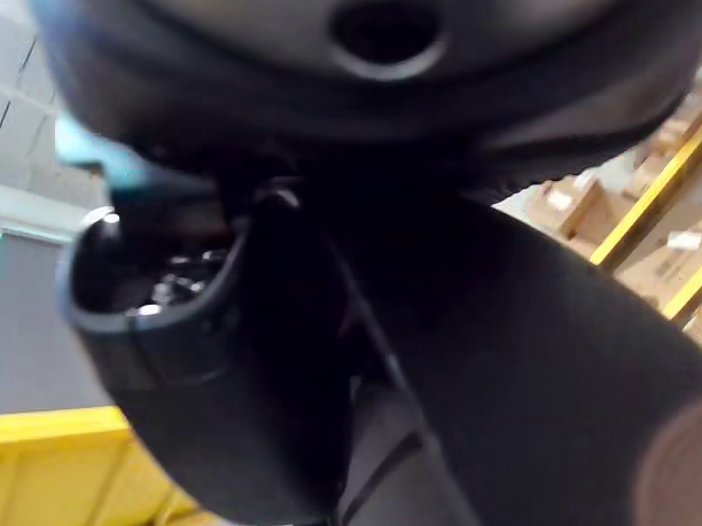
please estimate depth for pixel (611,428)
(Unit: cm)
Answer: 5.0cm or so.
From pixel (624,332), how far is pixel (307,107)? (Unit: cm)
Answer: Roughly 6.5cm in a straight line.
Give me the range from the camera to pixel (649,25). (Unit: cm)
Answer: I'd say 4.3cm.
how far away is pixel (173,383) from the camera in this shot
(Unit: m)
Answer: That's 0.057m.
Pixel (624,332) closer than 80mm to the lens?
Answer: yes
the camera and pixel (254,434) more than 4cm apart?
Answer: yes
